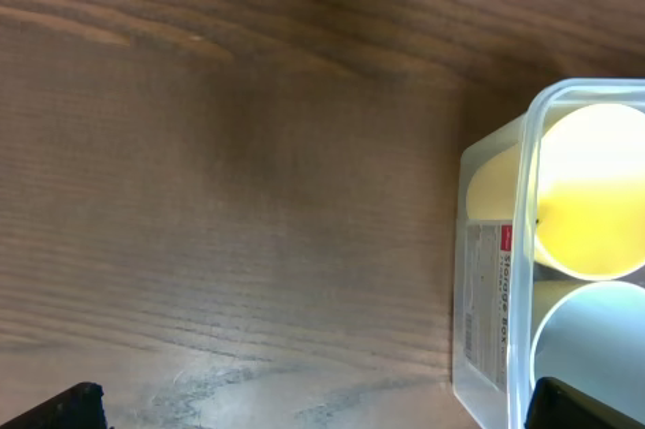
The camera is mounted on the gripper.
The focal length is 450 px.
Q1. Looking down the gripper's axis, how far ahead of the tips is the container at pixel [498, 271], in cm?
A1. 11.2 cm.

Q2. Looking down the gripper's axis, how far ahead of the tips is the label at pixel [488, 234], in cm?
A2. 13.5 cm.

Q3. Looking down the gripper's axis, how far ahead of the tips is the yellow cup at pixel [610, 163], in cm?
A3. 14.5 cm.

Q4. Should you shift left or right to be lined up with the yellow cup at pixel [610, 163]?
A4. Right.

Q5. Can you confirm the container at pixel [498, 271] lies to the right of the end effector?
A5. Yes.

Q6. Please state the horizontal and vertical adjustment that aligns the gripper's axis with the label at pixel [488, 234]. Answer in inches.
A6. Right by 3.6 in / down by 0.8 in.

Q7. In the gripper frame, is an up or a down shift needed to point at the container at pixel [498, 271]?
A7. Down.

